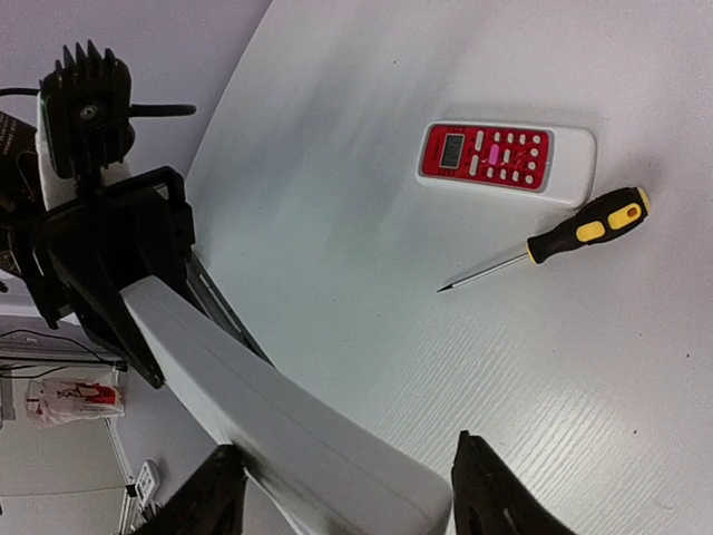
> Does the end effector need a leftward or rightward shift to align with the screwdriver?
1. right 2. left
1.
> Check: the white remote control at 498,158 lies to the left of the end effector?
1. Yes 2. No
2.
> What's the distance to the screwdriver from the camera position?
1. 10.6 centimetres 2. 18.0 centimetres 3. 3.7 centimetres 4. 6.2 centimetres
2.
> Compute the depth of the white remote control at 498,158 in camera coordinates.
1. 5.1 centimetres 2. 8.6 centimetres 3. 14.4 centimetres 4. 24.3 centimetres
4.
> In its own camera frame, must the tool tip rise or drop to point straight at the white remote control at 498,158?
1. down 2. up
2.
